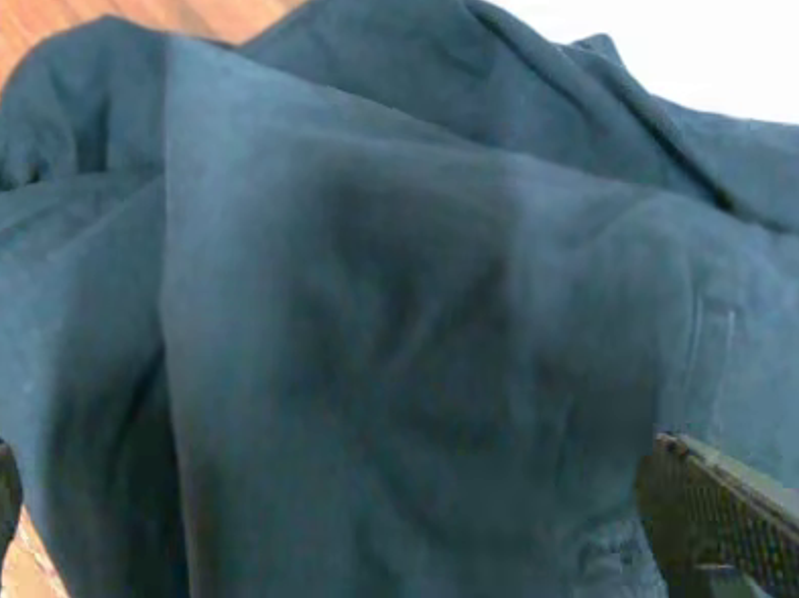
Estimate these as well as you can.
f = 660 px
[request] How far left or right of the fingertips is the navy garment located at (450, 277)?
[reply] 45 millimetres right
[request] Along the approach direction, how far must the gripper still advance to reach the navy garment located at (450, 277)?
[reply] around 146 millimetres
